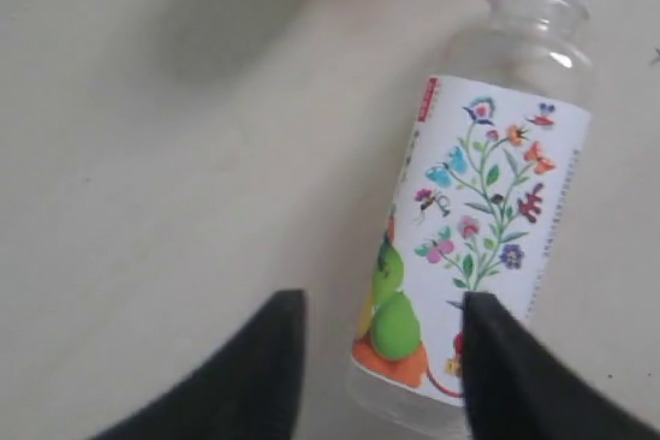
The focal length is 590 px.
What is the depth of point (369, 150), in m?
0.276
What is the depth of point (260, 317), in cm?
10.1
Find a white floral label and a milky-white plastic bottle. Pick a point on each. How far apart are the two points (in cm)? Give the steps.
White floral label: pixel (493, 155), depth ~ 20.4 cm
Milky-white plastic bottle: pixel (509, 89), depth ~ 20.5 cm
Offset in the image plane ~ 2.4 cm
Depth offset = 20.5 - 20.4 = 0.1 cm
Straight-line distance = sqrt(offset in the image plane**2 + depth offset**2) = sqrt(2.4**2 + 0.1**2) = 2.4 cm
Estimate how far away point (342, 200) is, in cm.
27.9
